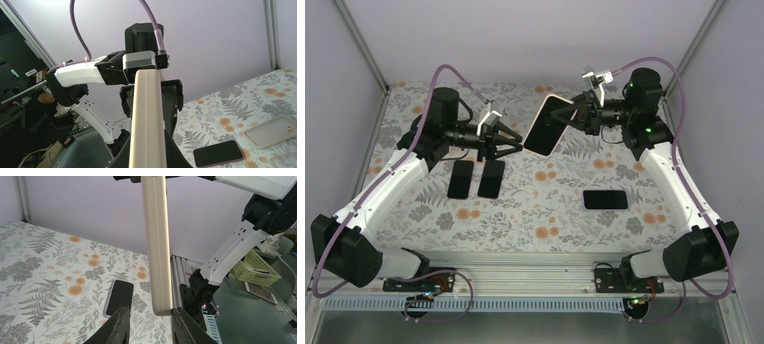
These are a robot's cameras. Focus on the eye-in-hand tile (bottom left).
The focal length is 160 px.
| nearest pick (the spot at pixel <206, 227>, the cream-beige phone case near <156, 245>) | the cream-beige phone case near <156, 245> |
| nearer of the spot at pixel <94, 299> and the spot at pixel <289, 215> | the spot at pixel <289, 215> |
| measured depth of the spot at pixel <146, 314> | 499 mm |
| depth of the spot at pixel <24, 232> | 622 mm |
